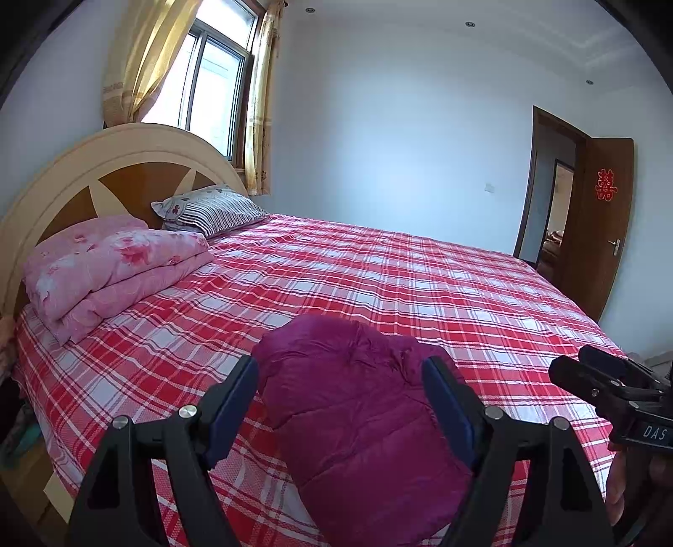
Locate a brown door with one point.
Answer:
(606,219)

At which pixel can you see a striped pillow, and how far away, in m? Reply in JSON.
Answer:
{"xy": [215, 211], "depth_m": 1.012}

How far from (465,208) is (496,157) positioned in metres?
0.634

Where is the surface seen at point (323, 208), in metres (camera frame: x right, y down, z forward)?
(-0.146, -0.762, 2.354)

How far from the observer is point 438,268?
37.27 inches

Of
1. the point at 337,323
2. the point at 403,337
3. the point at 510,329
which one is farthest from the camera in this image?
the point at 510,329

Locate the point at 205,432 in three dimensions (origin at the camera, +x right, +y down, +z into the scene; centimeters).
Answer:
(-4.5, 4.8, 6.9)

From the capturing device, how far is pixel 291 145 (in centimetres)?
215.2

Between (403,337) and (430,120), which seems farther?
(430,120)

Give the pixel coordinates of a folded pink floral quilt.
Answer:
(109,269)

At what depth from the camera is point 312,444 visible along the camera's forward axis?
0.207 metres

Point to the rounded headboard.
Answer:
(63,181)

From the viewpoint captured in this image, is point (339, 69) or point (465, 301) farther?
point (339, 69)

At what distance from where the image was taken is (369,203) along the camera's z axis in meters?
2.275

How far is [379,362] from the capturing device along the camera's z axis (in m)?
0.318

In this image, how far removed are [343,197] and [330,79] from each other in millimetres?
1213

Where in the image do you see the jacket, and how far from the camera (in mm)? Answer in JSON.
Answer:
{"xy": [358, 421], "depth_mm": 235}

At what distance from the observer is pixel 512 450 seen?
56 mm

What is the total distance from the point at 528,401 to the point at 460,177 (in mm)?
2243

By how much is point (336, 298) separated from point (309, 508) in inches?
19.38

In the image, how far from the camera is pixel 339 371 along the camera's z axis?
0.286 meters

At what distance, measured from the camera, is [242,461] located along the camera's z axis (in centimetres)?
22.7
